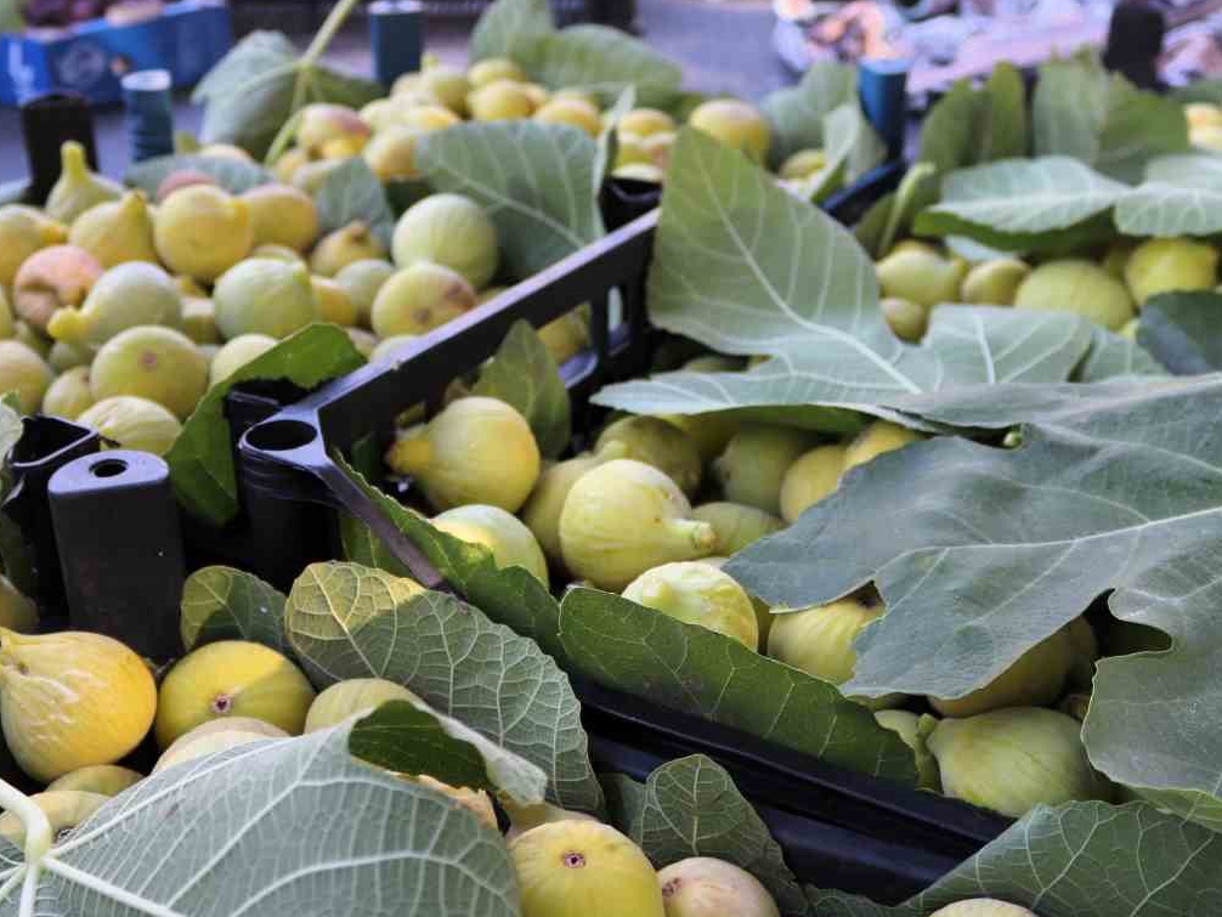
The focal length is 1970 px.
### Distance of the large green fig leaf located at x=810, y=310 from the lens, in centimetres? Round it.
81 cm.

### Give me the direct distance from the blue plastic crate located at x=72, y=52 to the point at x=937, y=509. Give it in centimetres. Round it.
127 cm.

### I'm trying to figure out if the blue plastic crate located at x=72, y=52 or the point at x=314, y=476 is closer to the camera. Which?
The point at x=314, y=476.

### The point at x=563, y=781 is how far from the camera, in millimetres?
553 mm.

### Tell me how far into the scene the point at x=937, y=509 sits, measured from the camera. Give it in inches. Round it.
24 in.

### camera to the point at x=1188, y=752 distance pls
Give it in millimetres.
542 mm.

